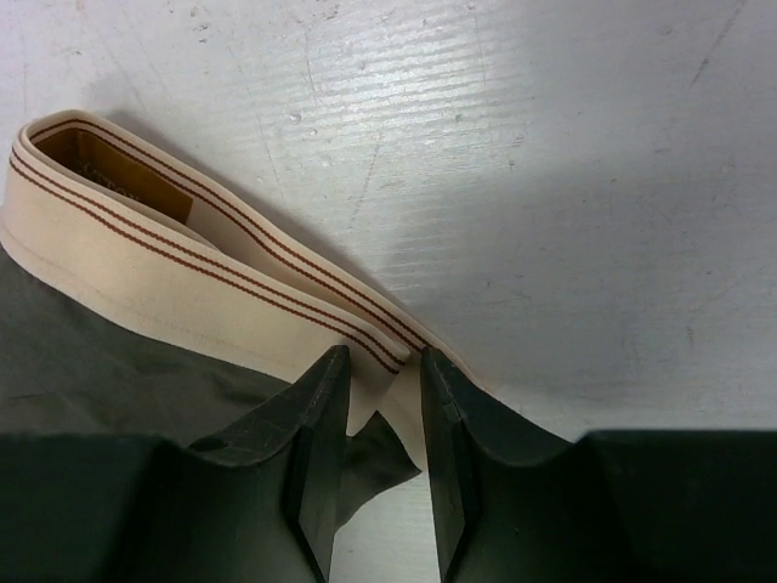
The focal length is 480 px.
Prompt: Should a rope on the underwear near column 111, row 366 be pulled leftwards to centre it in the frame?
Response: No.

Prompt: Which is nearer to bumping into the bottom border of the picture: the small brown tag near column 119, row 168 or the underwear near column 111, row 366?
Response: The underwear.

